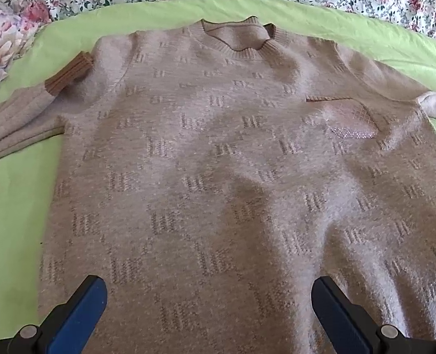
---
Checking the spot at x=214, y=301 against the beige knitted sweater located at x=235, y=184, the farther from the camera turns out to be the beige knitted sweater located at x=235, y=184.
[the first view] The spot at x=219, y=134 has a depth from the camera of 25 cm.
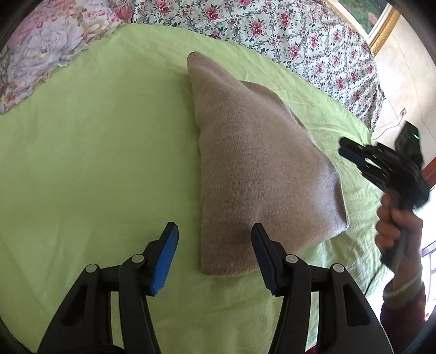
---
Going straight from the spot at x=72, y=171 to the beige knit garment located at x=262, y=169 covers 18 cm.
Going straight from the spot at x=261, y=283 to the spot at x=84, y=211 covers 18 cm.
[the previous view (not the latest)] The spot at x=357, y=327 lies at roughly 6 cm from the camera.
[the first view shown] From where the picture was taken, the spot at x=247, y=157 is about 24 cm away.
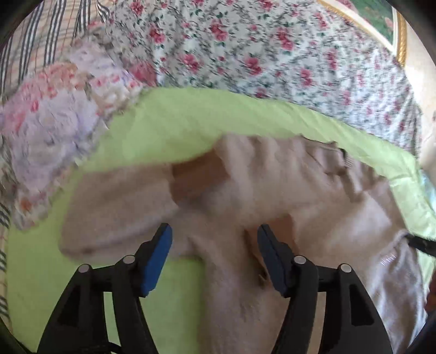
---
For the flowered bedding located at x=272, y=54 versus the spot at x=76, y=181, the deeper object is the flowered bedding located at x=272, y=54.
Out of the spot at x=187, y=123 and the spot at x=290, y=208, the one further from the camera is the spot at x=187, y=123.
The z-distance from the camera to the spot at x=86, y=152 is 24 cm.
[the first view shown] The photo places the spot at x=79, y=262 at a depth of 16 cm.
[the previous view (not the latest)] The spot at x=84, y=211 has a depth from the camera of 11 cm.
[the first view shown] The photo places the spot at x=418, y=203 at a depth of 22 cm.
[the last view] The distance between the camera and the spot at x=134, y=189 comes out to 17 cm.
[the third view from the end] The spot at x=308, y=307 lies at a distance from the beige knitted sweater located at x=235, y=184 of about 12 cm.
